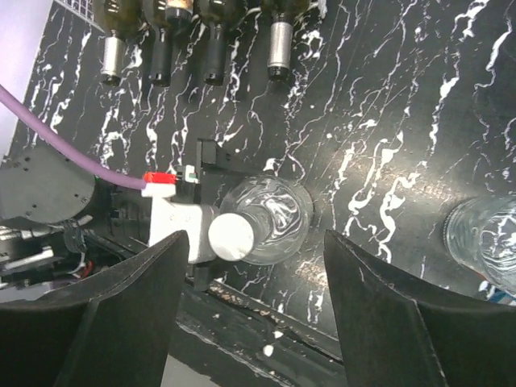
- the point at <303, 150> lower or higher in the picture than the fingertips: higher
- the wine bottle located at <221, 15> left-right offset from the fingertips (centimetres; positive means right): -4.9
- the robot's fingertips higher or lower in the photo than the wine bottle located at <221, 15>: lower
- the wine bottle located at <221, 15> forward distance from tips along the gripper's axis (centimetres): 37.9
